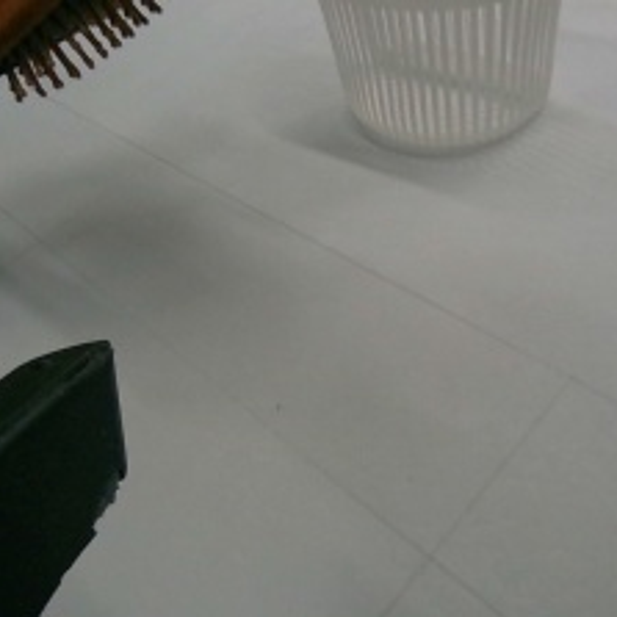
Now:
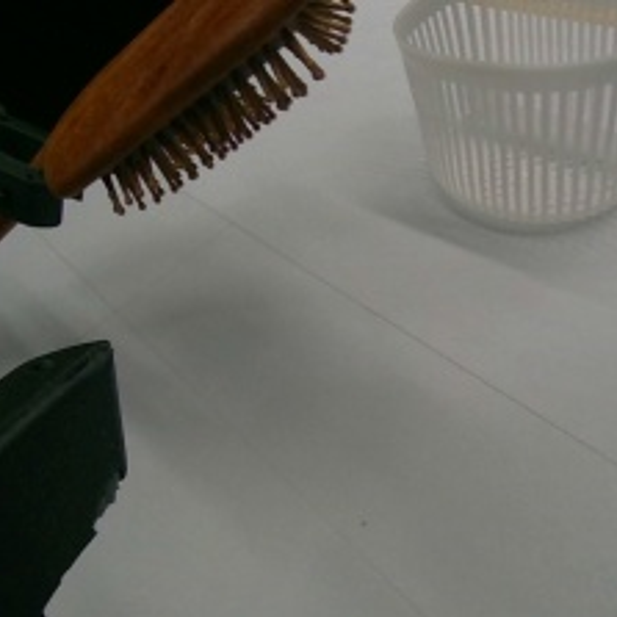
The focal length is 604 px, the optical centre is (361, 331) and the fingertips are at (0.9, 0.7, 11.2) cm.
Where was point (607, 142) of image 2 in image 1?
[503, 71]
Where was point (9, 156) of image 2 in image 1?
out of view
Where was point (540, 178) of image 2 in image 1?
[445, 103]
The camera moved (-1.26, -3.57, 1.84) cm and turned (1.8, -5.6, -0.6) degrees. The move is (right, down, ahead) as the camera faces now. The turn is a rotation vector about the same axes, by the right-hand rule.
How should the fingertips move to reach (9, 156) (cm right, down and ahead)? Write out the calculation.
In image 1: out of view, so can't triangulate
Depth by eye ≈ 23.6 cm
Right of the camera ≈ -13.9 cm
Down from the camera ≈ -6.9 cm
From the fingertips = (right, down, depth) − fingertips = (-13.9, -6.9, 23.6) − (0.9, 0.7, 11.2) = (-14.8, -7.6, 12.4) cm
Between the fingers? no
